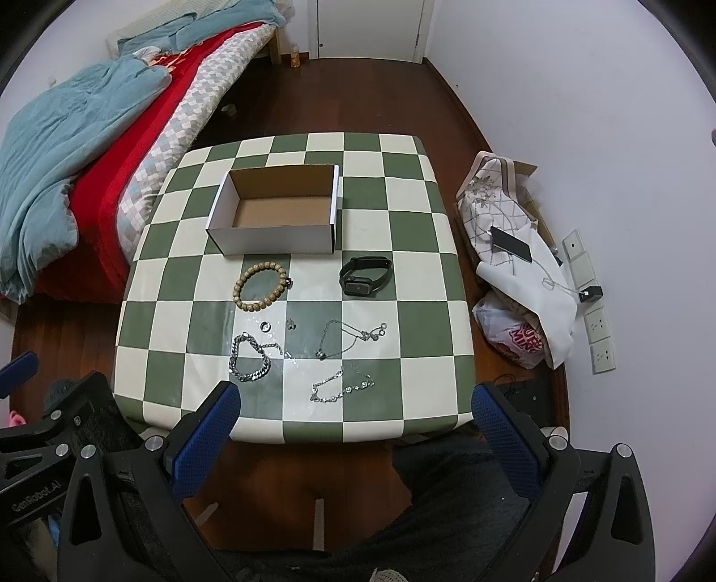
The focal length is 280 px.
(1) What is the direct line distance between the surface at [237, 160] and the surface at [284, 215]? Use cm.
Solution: 20.4cm
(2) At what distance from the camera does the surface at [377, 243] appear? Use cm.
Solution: 41.6cm
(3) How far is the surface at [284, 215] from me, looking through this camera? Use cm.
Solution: 42.6cm
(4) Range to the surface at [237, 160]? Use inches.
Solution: 18.8in
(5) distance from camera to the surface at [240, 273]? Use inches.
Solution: 15.2in
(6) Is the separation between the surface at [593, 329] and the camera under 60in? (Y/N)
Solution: Y
